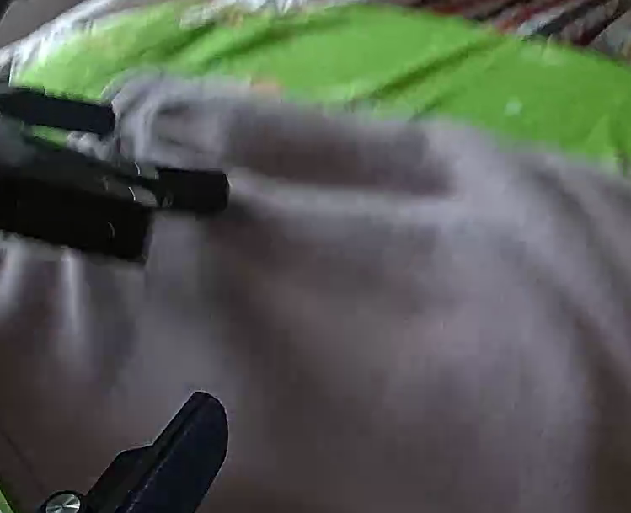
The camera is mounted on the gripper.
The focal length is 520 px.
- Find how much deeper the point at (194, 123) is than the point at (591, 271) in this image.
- 78 millimetres
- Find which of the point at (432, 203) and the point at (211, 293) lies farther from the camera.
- The point at (432, 203)
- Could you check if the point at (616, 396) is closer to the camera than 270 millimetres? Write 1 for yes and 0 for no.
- 1
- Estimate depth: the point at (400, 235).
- 181 millimetres
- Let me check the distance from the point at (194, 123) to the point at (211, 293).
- 101 millimetres
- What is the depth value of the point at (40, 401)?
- 155 millimetres
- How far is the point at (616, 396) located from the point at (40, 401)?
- 183 millimetres
